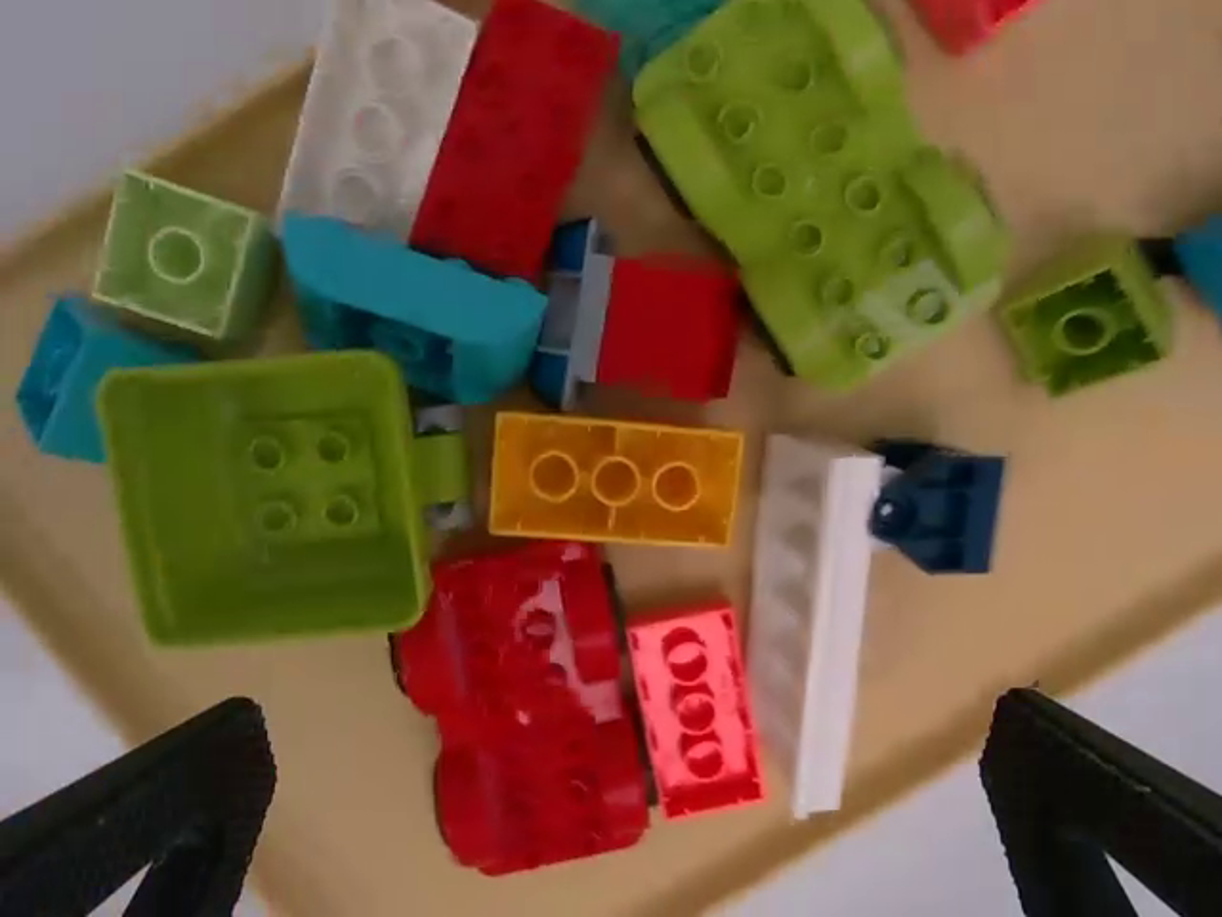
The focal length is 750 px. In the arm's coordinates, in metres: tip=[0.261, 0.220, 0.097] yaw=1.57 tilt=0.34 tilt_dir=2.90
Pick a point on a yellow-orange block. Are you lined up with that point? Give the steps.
Yellow-orange block: pixel (613, 478)
Where the gripper would land: (598, 551)
Error right in the image ≈ 0.004 m
Error up in the image ≈ 0.019 m
Image right, in the arm's axes = (cos(yaw), sin(yaw)) = (cos(1.57), sin(1.57)) = (0.001, 1.000)
Image up, in the arm's axes = (-sin(yaw), cos(yaw)) = (-1.000, 0.001)
Move = error right * image right + error up * image up = 0.004 * (0.001, 1.000) + 0.019 * (-1.000, 0.001) = (-0.019, 0.004) m
New position = tip + move = (0.261, 0.220) + (-0.019, 0.004) = (0.242, 0.224) m
Length of the move = sqrt((-0.019)^2 + 0.004^2) = 0.019 m
Lined up (within 0.02 m)? 0.019 < 0.02, so yes
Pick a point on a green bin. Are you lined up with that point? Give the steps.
Green bin: pixel (270, 497)
Where the gripper would land: (598, 551)
Error right in the image ≈ -0.080 m
Error up in the image ≈ 0.017 m
Image right, in the arm's axes = (cos(yaw), sin(yaw)) = (cos(1.57), sin(1.57)) = (0.001, 1.000)
Image up, in the arm's axes = (-sin(yaw), cos(yaw)) = (-1.000, 0.001)
Move = error right * image right + error up * image up = -0.080 * (0.001, 1.000) + 0.017 * (-1.000, 0.001) = (-0.017, -0.080) m
New position = tip + move = (0.261, 0.220) + (-0.017, -0.080) = (0.244, 0.140) m
Length of the move = sqrt((-0.017)^2 + (-0.080)^2) = 0.082 m
Lined up (within 0.02 m)? 0.082 >= 0.02, so no
